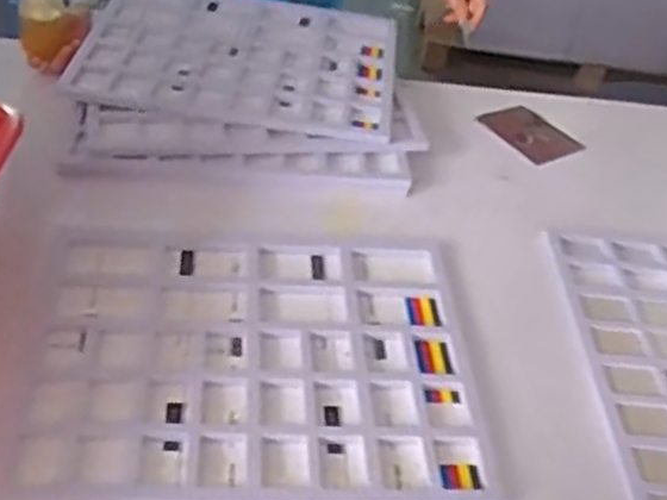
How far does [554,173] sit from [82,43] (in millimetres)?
651

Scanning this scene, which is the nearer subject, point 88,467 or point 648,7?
point 88,467

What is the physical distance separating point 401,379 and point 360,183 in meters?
0.301

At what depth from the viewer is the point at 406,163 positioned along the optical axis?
1049 mm

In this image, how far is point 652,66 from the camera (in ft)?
8.537

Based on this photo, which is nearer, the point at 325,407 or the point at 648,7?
the point at 325,407

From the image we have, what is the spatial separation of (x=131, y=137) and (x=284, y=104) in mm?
202

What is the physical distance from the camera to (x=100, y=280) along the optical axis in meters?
0.869

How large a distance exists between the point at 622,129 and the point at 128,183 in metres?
0.705

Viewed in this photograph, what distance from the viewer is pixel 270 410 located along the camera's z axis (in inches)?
30.00

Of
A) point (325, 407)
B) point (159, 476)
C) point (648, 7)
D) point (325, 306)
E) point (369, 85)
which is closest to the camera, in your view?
point (159, 476)

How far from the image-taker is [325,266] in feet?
3.030

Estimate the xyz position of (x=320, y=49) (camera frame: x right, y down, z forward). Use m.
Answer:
(-0.018, -0.286, 1.191)

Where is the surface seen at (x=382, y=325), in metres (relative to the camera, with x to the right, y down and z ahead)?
(0.051, 0.078, 0.857)

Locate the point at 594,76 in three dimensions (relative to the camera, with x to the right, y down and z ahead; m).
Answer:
(0.820, -0.544, 2.648)

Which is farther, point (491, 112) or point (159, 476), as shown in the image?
point (491, 112)

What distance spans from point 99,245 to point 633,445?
1.905 feet

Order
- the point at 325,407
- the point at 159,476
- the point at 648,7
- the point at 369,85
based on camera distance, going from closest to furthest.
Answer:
the point at 159,476, the point at 325,407, the point at 369,85, the point at 648,7

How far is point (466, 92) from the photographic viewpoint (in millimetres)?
1212

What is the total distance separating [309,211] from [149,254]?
19.3cm

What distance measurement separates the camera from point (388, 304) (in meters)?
0.885

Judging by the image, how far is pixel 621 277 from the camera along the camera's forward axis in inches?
37.48

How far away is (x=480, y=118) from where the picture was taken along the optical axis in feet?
3.816
